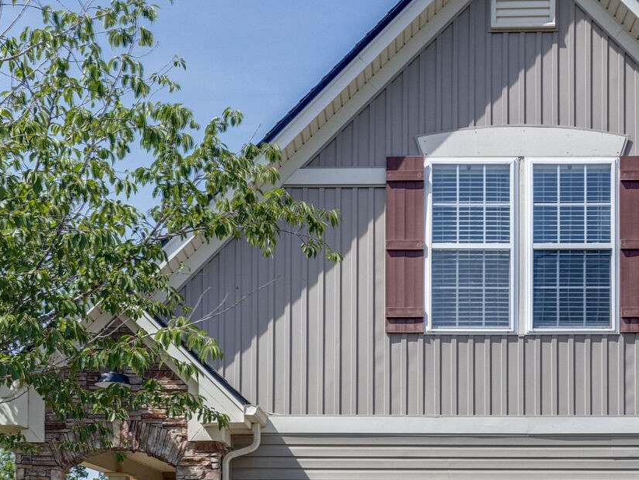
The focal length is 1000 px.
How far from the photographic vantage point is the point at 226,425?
29.8 ft

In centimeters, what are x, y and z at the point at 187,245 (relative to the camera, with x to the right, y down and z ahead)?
(-135, 7, 1042)

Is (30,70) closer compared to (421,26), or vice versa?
(30,70)

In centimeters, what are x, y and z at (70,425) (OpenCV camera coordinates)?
(-240, 178, 956)

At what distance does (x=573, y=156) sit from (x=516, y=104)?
81cm

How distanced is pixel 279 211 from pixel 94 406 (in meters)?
2.27

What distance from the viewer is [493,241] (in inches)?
410

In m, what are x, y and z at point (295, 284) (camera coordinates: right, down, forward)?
(-0.25, 0.47, 10.48)

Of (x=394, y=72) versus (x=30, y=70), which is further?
(x=394, y=72)

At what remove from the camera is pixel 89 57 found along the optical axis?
7859 millimetres

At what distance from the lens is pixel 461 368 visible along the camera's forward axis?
33.5 feet

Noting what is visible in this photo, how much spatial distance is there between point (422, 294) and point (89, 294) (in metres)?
3.91

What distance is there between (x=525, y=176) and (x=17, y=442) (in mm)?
5681

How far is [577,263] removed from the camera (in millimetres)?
10331

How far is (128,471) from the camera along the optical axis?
12244 millimetres

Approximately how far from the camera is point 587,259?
10333 mm

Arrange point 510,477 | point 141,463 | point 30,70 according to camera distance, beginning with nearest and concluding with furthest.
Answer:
point 30,70 → point 510,477 → point 141,463

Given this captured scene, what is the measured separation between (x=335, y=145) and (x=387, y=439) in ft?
10.3

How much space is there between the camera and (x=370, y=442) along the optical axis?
10.1 metres

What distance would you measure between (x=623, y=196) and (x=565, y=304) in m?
1.26

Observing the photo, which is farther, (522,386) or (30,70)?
(522,386)

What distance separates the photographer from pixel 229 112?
8038 mm

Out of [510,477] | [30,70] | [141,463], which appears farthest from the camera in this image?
[141,463]
